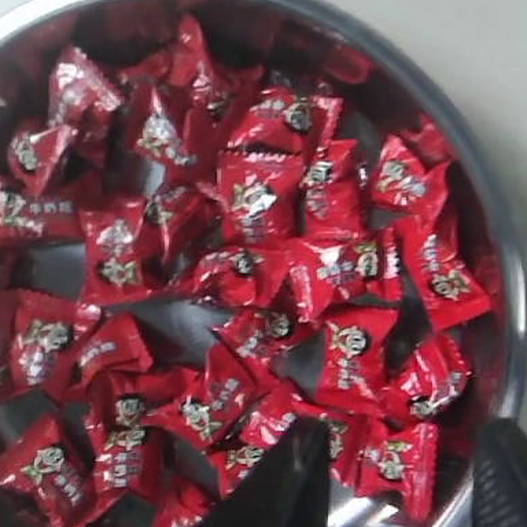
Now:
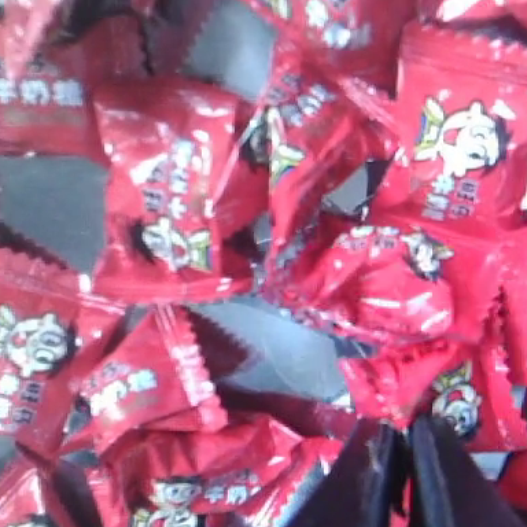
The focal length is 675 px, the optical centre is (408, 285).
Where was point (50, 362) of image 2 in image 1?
[59, 345]
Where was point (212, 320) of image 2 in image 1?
[147, 320]
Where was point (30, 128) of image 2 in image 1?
[48, 224]
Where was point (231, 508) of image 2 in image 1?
[163, 421]
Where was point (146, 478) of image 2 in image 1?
[112, 403]
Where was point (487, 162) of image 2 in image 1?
[265, 207]
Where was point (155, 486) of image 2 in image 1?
[117, 405]
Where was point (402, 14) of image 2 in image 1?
[214, 148]
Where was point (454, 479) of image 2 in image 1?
on the gripper
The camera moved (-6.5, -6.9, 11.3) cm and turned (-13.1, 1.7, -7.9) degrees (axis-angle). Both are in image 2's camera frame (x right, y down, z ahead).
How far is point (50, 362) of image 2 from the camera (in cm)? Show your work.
Same point in image 1: (59, 345)
Lens distortion: small
Without the rotation = (59, 345) rotated by (13.1, -1.7, 7.9) degrees = (34, 138)
Shift in y = 138 - 362 = -224 px
Pixels from centre = 138 - 285 = -147 px
Depth = (focal length * move down - pixels from centre * move ahead) / shift = (675 * (-6.9) - (-147) * 11.3) / (-224) = (-4657.5 - (-1661.1)) / (-224) = -2996.4 / (-224) = 13.4 cm
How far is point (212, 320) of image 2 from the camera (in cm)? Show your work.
Same point in image 1: (147, 320)
Lens distortion: small
Without the rotation = (147, 320) rotated by (13.1, -1.7, 7.9) degrees = (126, 125)
Shift in y = 125 - 320 = -195 px
Pixels from centre = 125 - 285 = -160 px
Depth = (focal length * move down - pixels from centre * move ahead) / shift = (675 * (-6.9) - (-160) * 11.3) / (-195) = (-4657.5 - (-1808)) / (-195) = -2849.5 / (-195) = 14.6 cm
